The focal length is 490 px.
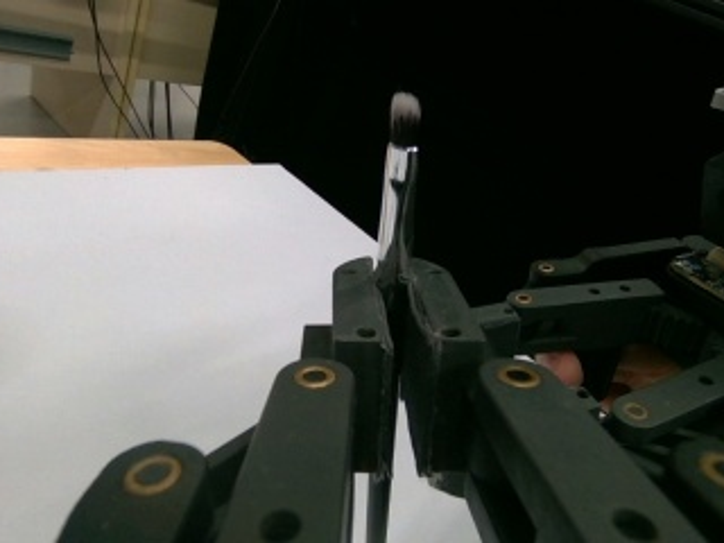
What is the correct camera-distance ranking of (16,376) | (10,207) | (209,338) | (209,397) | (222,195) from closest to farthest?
(16,376) → (209,397) → (209,338) → (10,207) → (222,195)

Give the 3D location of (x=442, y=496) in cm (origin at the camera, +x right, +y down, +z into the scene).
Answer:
(4.6, 13.0, 28.5)

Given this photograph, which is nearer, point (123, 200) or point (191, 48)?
point (123, 200)

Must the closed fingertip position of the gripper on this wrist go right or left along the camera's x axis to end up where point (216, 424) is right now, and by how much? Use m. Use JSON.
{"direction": "left", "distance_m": 0.083}

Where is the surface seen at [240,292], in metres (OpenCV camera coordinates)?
(-0.091, 0.016, 0.365)

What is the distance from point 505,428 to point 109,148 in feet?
1.795

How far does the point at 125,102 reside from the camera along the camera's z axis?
60.20 inches

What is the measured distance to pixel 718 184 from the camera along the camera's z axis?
0.163m

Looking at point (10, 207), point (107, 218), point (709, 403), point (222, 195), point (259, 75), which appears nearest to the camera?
point (709, 403)

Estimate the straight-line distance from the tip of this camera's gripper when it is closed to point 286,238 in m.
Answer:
0.359

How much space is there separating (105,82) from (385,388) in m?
1.713

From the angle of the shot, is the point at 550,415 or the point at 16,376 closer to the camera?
the point at 550,415

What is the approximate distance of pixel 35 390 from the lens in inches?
9.16

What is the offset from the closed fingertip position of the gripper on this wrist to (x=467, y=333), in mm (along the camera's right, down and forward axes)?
(14, 3, -32)

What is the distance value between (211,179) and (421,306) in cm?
44.7

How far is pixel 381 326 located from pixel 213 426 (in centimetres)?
20.8

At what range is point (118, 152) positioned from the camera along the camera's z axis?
19.85 inches

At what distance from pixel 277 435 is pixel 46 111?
85.34 inches

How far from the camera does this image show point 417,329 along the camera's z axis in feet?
0.290

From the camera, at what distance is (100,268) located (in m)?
0.323

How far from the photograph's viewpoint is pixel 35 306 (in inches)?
10.77

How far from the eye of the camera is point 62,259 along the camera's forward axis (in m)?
0.314

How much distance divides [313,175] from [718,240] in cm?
136.3

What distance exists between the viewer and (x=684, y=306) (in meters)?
0.165

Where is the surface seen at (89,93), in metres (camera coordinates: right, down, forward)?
(-0.903, -0.588, 1.570)

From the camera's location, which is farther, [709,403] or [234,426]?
[234,426]

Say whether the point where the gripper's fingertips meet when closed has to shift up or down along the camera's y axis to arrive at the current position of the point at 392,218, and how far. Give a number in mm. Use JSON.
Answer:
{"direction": "up", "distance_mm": 18}
